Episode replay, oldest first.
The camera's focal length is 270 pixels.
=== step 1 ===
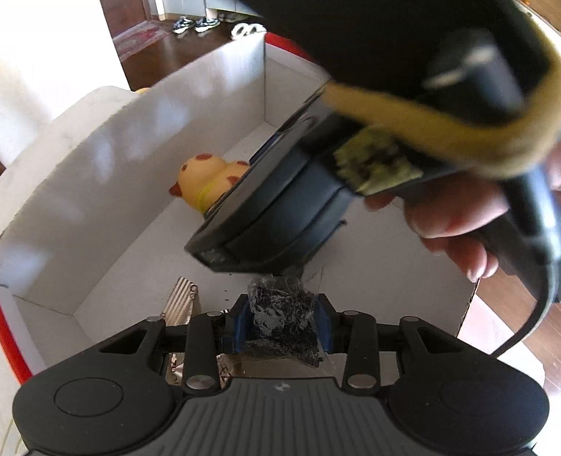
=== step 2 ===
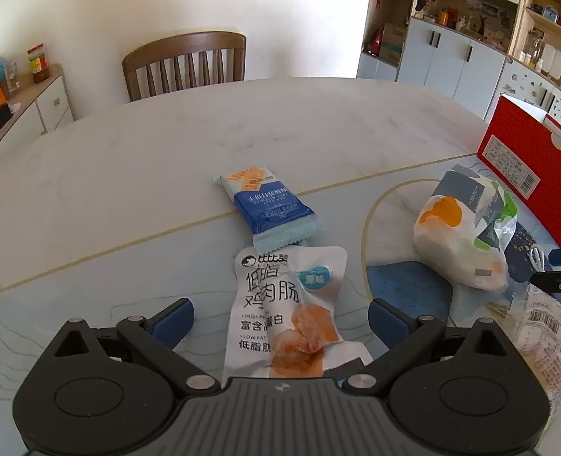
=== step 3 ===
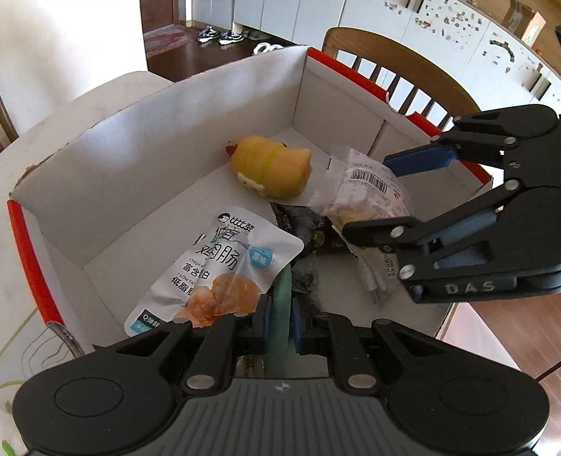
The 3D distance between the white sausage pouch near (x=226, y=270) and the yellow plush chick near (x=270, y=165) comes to 10.1 cm.
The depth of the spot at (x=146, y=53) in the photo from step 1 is 165.4 cm.
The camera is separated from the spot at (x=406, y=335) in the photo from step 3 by 8.2 cm.
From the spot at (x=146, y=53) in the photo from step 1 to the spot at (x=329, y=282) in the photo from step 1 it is 229.3 cm.
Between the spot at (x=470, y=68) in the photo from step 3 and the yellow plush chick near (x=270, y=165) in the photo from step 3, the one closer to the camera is the yellow plush chick near (x=270, y=165) in the photo from step 3.
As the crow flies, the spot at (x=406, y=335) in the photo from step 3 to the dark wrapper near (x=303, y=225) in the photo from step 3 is 13.2 cm.
